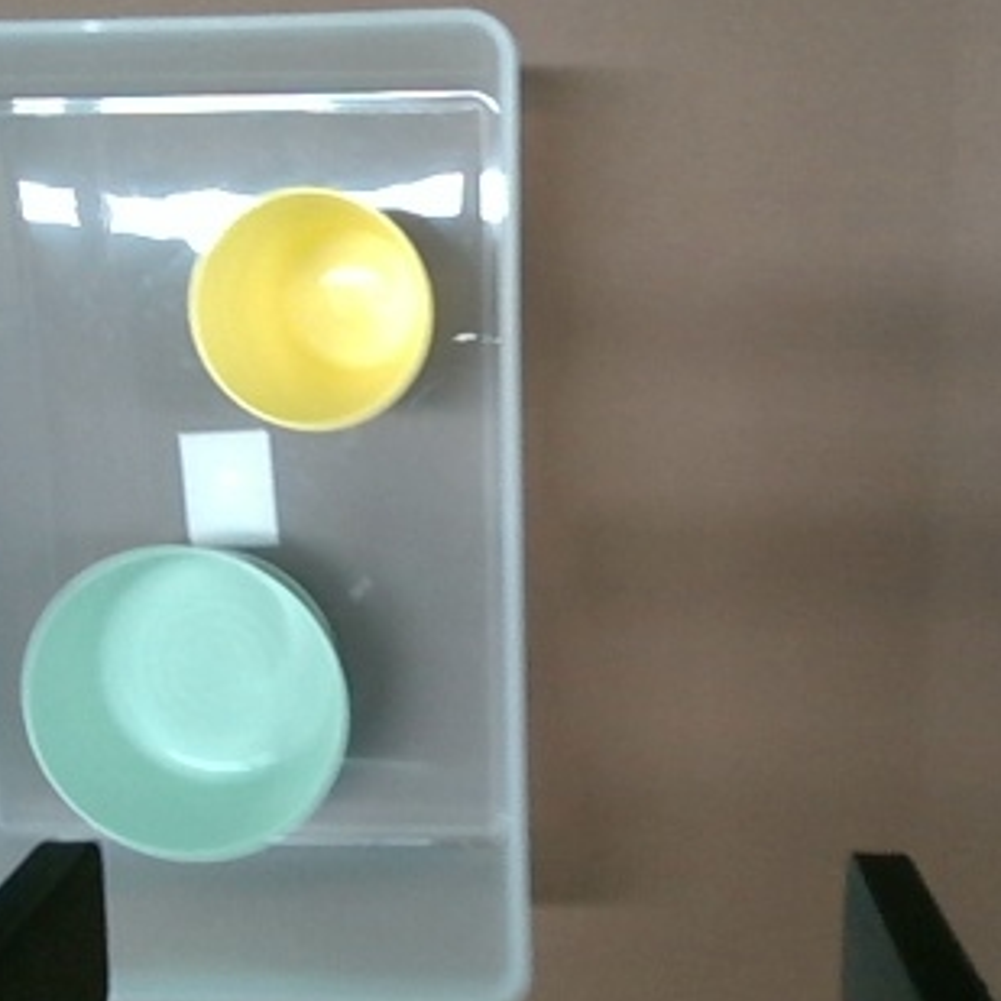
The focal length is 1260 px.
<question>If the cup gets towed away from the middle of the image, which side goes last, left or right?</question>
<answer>right</answer>
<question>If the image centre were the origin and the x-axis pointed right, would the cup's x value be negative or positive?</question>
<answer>negative</answer>
